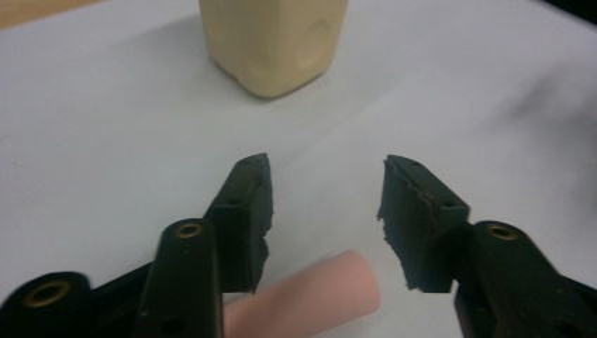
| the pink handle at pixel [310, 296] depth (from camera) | 133 mm |
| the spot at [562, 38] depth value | 337 mm |
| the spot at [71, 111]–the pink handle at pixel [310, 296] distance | 196 mm |
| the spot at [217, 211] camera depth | 75 mm |
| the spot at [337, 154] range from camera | 211 mm |
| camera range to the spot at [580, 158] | 238 mm |
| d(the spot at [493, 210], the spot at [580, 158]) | 106 mm |
